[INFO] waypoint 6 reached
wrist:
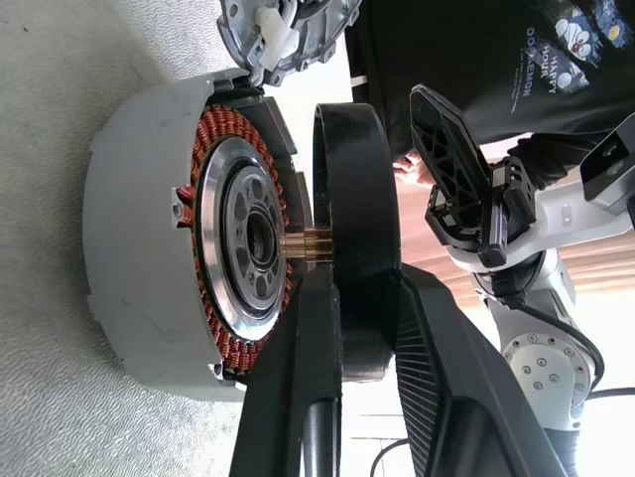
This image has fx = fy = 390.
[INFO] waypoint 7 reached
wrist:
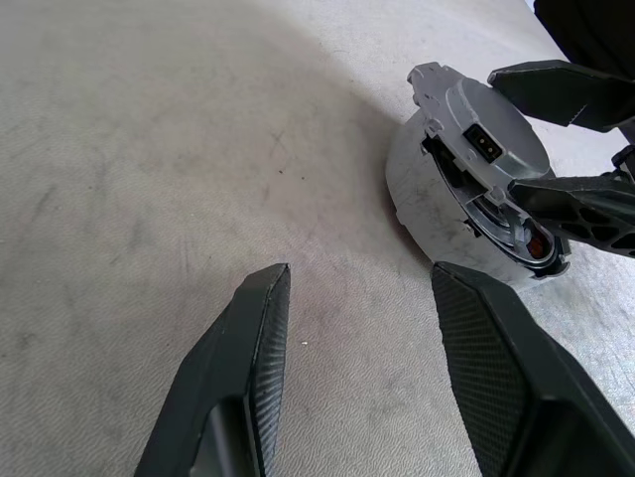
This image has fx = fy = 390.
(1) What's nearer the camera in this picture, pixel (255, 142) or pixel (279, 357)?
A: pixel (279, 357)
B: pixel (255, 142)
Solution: A
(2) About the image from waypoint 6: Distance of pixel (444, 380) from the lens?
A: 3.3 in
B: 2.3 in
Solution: B
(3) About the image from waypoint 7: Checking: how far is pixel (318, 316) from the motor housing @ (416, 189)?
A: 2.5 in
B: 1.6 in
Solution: A
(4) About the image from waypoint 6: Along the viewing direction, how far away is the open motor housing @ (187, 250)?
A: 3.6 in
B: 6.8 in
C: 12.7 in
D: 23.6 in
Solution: A
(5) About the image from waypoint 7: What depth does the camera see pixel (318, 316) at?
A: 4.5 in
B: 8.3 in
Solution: A
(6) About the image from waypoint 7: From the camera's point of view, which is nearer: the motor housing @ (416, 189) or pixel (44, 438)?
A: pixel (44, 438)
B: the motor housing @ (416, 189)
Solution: A
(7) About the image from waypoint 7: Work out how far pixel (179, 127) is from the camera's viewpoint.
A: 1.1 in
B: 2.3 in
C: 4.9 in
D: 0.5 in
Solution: C
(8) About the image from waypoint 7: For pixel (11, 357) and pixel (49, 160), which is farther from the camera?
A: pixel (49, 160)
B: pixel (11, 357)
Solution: A
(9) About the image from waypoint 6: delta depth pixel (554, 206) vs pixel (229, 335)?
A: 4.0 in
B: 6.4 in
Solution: A
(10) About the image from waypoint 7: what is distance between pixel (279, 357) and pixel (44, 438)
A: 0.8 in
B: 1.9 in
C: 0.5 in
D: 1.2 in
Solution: B
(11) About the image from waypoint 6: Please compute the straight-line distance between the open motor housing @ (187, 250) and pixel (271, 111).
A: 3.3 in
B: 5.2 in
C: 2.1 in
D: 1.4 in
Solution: A
